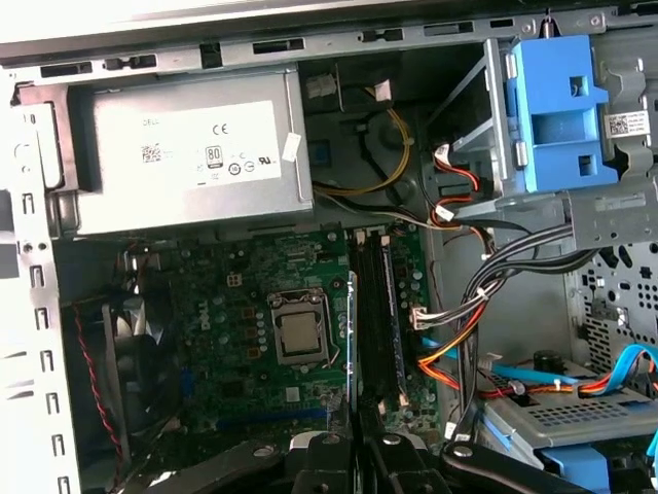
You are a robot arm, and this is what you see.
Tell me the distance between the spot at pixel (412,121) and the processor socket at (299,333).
Around 217 millimeters.
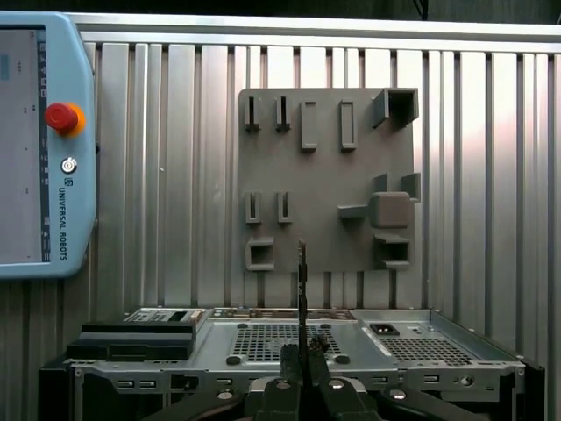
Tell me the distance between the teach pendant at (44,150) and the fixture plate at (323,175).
Around 313 millimeters.
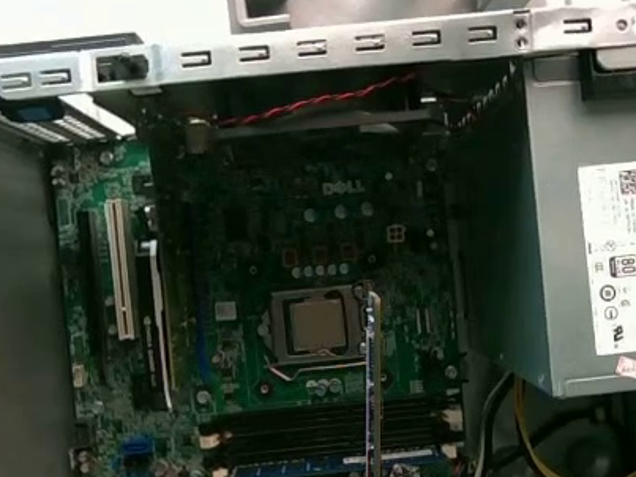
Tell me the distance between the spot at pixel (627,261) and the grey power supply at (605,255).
Around 10 millimeters.
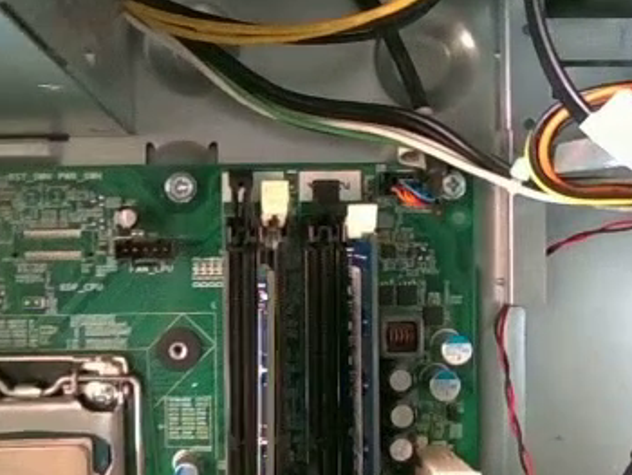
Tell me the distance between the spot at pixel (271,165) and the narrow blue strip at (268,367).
Around 53 millimeters.
